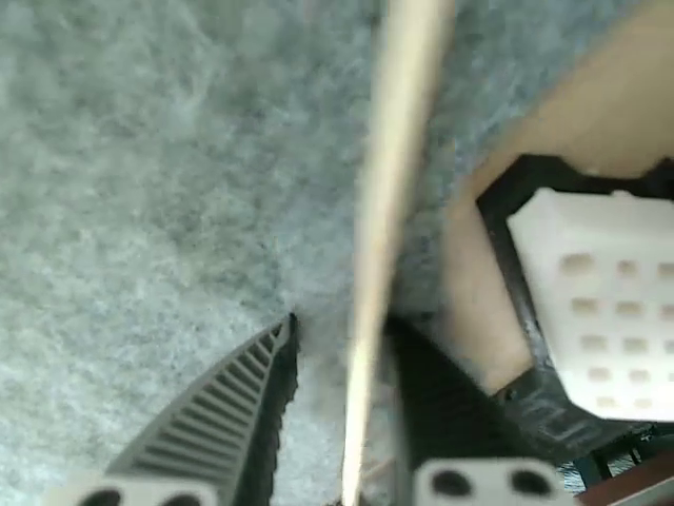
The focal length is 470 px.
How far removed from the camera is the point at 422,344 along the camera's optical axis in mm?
115

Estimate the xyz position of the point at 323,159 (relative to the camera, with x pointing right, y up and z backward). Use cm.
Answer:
(-0.2, 2.0, -10.2)

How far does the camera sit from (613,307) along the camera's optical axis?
4.03 inches

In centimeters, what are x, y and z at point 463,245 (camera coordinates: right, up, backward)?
(3.2, 0.2, -11.7)

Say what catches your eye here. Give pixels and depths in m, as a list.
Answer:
- tan board [589,116]: 0.095 m

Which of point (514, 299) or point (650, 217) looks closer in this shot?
point (650, 217)

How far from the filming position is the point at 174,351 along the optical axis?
0.140m

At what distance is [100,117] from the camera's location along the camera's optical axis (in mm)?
96

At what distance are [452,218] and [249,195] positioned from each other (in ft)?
0.156

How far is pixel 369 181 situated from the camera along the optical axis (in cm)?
10.6

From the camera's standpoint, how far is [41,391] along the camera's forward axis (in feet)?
0.495

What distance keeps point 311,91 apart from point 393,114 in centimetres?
1.7

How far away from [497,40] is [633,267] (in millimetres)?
53

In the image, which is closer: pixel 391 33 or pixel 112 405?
pixel 391 33

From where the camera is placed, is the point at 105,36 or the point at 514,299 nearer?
the point at 105,36

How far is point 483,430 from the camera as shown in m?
0.087

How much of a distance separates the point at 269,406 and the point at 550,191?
0.074 meters

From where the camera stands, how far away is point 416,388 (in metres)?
0.099
